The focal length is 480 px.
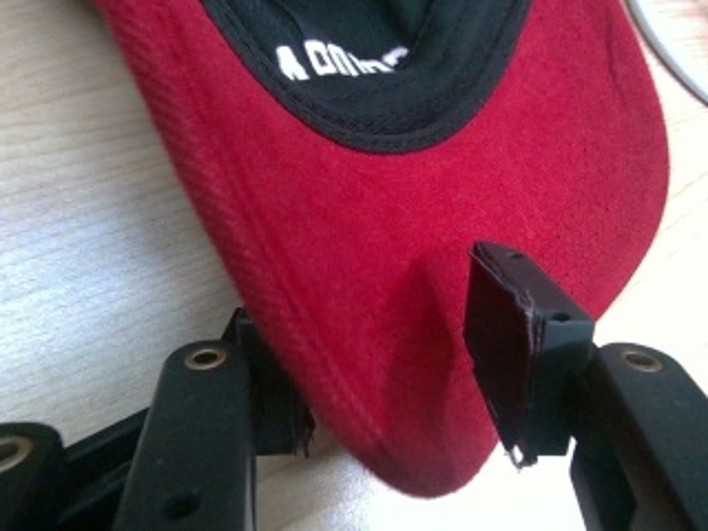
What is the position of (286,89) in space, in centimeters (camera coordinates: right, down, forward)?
(-1.7, -4.5, 12.3)

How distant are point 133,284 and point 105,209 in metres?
0.021

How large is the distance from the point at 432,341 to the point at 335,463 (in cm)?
3.8

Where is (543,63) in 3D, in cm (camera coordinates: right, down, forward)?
(7.1, -7.6, 18.0)

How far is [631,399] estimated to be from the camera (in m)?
0.062

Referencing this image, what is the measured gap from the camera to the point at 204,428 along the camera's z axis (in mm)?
58

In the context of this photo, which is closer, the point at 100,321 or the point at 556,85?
the point at 100,321

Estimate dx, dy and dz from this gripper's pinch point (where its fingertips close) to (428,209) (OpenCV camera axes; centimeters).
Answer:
(1.2, -2.3, 1.9)

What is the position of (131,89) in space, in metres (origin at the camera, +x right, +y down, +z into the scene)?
(-0.063, -0.049, 0.134)

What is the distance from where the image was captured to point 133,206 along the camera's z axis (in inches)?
4.85

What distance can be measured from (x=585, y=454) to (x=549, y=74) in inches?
5.97

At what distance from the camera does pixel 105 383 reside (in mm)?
108

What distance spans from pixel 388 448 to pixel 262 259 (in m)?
0.043

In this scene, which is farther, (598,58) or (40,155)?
(598,58)

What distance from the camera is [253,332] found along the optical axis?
80 millimetres

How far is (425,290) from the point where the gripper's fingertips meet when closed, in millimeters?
11

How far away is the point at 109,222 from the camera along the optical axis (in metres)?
0.120

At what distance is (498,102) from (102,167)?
0.417ft

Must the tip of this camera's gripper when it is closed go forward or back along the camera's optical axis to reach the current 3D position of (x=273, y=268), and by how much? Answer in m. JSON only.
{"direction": "back", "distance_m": 0.026}

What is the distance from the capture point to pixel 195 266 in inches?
4.83

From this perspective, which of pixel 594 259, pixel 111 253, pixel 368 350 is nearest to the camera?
pixel 368 350

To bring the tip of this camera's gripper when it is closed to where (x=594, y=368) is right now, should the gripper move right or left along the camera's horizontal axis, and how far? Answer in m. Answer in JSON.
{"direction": "right", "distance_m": 0.027}

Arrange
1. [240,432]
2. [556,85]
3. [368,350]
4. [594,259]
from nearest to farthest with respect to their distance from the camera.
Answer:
[240,432], [368,350], [594,259], [556,85]

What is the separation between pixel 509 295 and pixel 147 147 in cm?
10.3

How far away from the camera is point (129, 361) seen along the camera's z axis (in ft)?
0.365

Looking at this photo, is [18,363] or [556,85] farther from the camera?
[556,85]

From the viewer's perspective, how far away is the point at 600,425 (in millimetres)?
67
